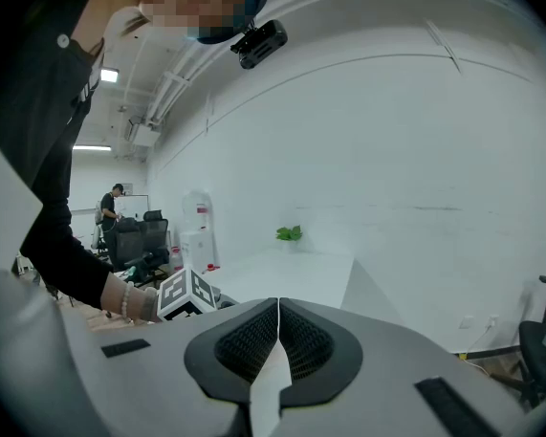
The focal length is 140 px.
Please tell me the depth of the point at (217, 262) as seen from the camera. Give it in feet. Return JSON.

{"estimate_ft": 5.2}

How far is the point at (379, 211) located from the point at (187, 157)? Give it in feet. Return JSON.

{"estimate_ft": 7.6}

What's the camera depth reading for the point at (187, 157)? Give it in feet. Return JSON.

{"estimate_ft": 6.1}

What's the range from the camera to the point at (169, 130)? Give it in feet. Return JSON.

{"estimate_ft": 7.7}

